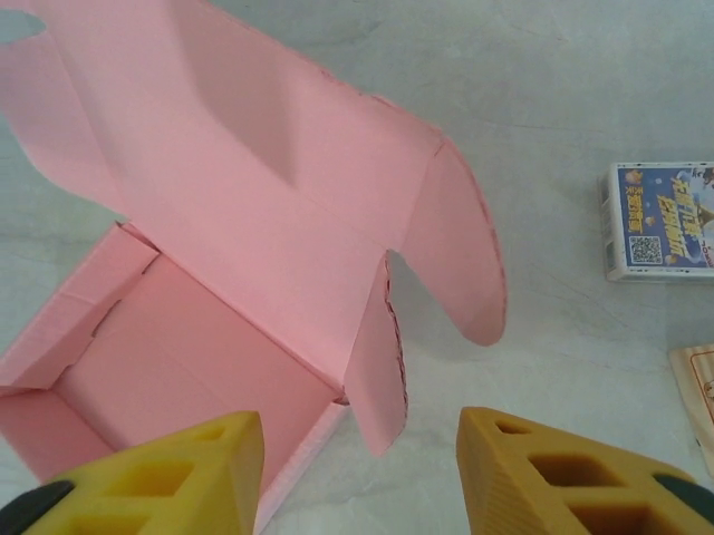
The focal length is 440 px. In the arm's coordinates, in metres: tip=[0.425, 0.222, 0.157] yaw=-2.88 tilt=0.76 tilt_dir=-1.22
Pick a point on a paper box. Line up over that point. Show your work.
Paper box: pixel (266, 183)
Where the gripper would land: (382, 416)
Gap right in the picture ≈ -0.028 m
Gap up in the picture ≈ 0.067 m
Picture right, in the arm's axes = (cos(yaw), sin(yaw)) = (cos(-2.88), sin(-2.88)) = (-0.966, -0.259)
Picture up, in the arm's axes = (-sin(yaw), cos(yaw)) = (0.259, -0.966)
Move = gap right × picture right + gap up × picture up = -0.028 × (-0.966, -0.259) + 0.067 × (0.259, -0.966) = (0.044, -0.057) m
Target = tip + move = (0.425, 0.222) + (0.044, -0.057) = (0.469, 0.165) m
Length of the move = √(0.044² + (-0.057)²) = 0.072 m
Lined up before moving (within 0.02 m)? 0.072 ≥ 0.02, so no
